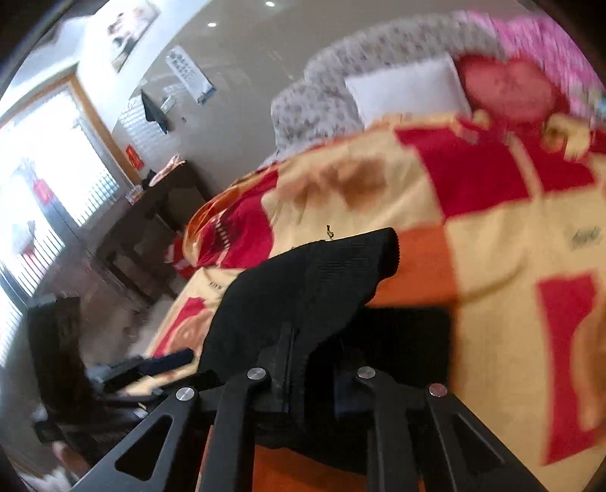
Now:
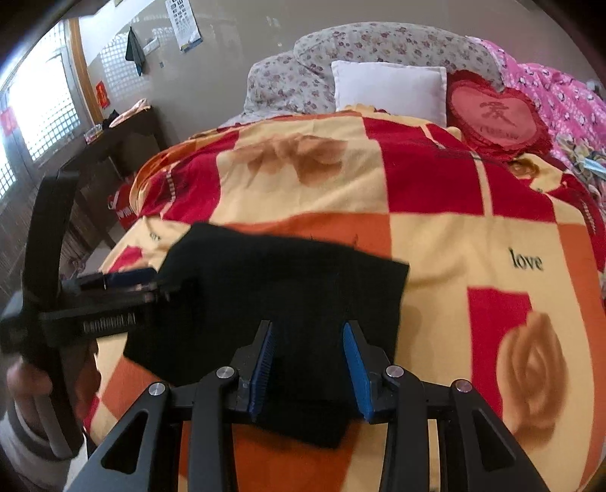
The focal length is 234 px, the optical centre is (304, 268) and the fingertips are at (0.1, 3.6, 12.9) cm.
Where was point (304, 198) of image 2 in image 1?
[358, 224]
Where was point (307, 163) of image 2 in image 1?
[351, 188]
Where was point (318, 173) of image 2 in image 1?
[365, 195]
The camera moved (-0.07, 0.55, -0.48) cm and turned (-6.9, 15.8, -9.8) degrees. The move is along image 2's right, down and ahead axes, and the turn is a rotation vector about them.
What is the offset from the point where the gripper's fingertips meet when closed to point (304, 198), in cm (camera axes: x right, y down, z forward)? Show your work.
Match in image 1: (358, 224)
Lens distortion: small
With the camera's turn undone = (358, 224) rotated by (6.9, -15.8, 9.8) degrees = (302, 200)
Disparity in x = 302 − 304 = -2 px, too small to triangulate
Depth by eye ≈ 29.5 cm
Right of the camera ≈ 0.0 cm
Down from the camera ≈ -9.0 cm
From the fingertips = (right, down, depth) − fingertips = (0.0, -9.0, 29.5) − (0.1, 3.6, 12.9) = (-0.1, -12.6, 16.6) cm
Between the fingers? no
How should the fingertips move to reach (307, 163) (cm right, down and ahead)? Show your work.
Match in image 1: (351, 188)
Lens distortion: small
With the camera's turn undone = (351, 188) rotated by (6.9, -15.8, 9.8) degrees = (302, 162)
Disparity in x = 302 − 307 = -5 px, too small to triangulate
Depth by eye ≈ 29.1 cm
Right of the camera ≈ 0.4 cm
Down from the camera ≈ -14.1 cm
From the fingertips = (right, down, depth) − fingertips = (0.4, -14.1, 29.1) − (0.1, 3.6, 12.9) = (0.3, -17.7, 16.2) cm
Between the fingers? no
